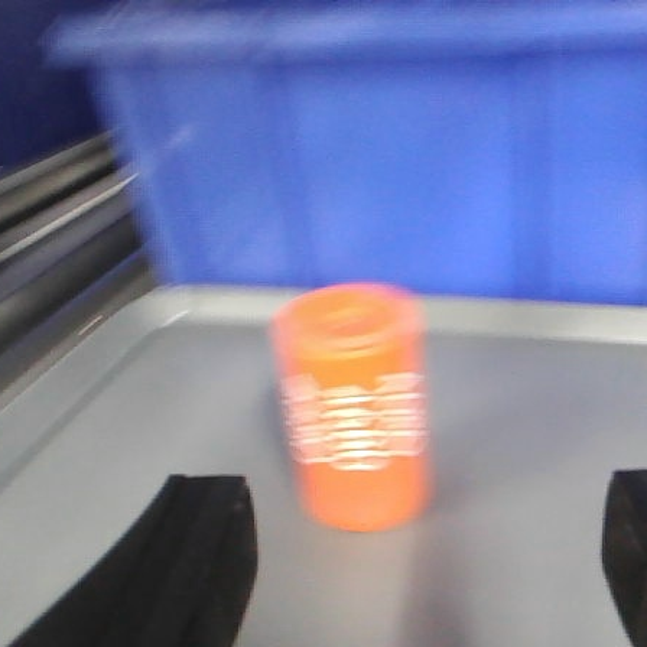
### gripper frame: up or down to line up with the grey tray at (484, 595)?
down

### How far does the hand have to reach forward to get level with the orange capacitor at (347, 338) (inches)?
4 inches

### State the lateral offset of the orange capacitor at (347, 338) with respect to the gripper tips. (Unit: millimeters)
left by 22 millimeters

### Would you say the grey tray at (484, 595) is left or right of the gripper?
right

